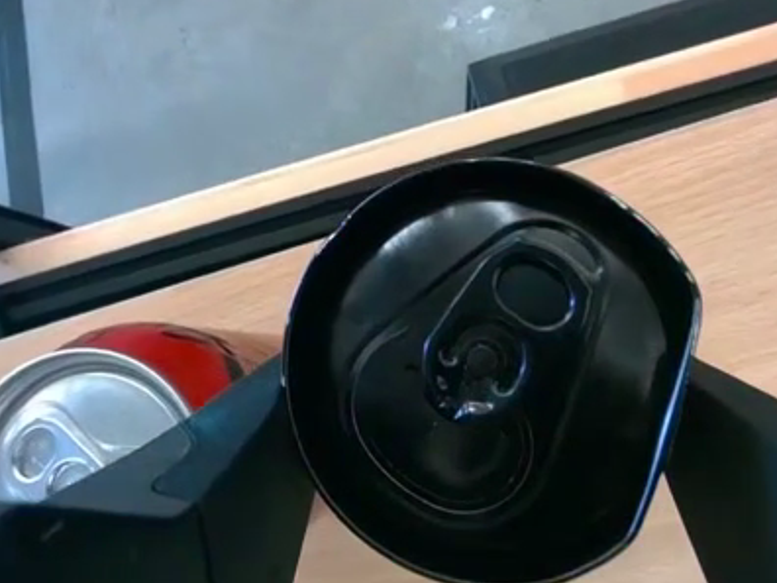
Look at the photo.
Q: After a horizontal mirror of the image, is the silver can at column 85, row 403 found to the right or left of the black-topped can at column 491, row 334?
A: right
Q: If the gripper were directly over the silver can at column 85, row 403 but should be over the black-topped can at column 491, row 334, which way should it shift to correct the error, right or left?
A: right
